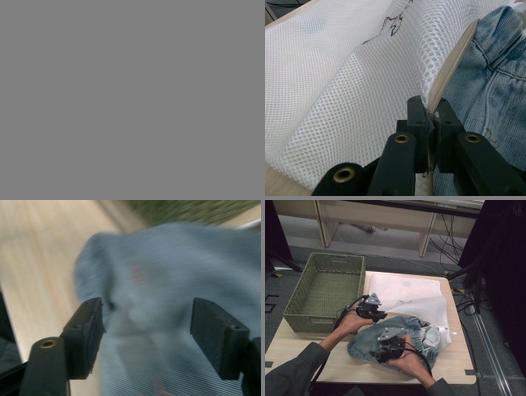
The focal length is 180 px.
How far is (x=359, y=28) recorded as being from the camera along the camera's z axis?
0.350m

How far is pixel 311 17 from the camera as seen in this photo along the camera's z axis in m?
0.375

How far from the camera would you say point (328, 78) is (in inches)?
11.00

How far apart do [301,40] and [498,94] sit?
1.130 feet

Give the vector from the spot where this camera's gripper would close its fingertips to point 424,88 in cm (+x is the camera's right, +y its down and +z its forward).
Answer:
(0.2, -1.5, 2.0)

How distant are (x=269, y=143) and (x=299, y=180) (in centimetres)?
6.5

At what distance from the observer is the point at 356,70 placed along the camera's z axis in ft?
0.761

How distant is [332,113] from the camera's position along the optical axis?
217 mm

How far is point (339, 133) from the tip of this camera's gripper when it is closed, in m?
0.136

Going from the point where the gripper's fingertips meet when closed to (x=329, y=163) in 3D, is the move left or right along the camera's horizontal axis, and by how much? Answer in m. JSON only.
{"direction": "left", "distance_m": 0.091}

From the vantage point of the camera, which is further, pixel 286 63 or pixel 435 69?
pixel 286 63

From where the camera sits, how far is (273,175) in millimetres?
205

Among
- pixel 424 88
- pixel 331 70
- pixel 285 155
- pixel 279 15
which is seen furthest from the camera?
pixel 279 15

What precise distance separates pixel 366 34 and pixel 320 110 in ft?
0.599

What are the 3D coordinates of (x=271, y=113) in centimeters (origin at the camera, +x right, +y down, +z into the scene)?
(-16.3, 2.1, 24.9)

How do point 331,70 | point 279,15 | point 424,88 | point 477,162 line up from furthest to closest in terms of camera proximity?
point 279,15 > point 331,70 > point 424,88 > point 477,162

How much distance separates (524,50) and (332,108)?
304mm

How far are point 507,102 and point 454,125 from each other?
0.666ft

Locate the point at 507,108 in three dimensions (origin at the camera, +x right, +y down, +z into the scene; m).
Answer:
(0.157, 0.014, 0.234)

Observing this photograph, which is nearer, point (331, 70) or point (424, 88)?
point (424, 88)

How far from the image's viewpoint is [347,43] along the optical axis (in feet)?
1.069

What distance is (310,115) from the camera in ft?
0.710

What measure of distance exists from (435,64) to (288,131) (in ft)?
0.658

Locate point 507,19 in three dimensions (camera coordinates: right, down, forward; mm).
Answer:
(166, -116, 245)

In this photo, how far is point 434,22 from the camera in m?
0.162

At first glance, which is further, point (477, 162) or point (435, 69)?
point (435, 69)

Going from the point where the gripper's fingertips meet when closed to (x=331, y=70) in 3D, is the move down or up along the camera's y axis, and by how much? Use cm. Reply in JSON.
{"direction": "up", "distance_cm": 5.0}
